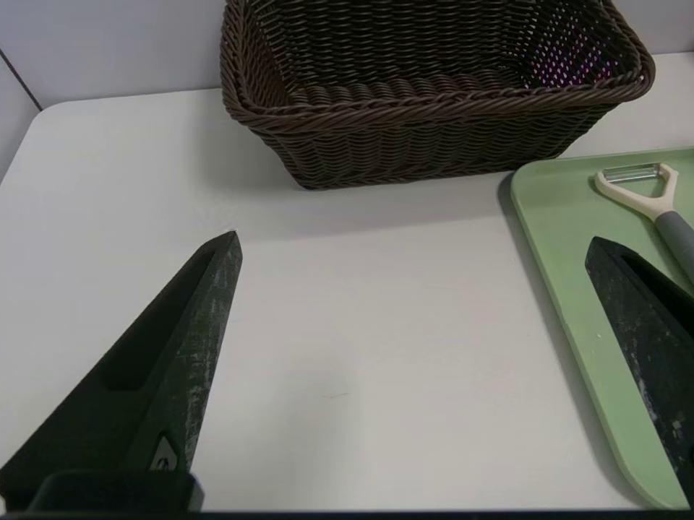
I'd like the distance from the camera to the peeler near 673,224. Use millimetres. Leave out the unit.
324

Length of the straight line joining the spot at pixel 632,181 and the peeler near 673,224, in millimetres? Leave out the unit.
63

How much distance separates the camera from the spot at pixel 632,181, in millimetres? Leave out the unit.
372

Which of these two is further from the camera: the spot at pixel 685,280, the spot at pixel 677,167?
spot at pixel 677,167

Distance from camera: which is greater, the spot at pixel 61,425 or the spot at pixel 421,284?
spot at pixel 421,284

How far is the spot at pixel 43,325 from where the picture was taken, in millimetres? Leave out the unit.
330

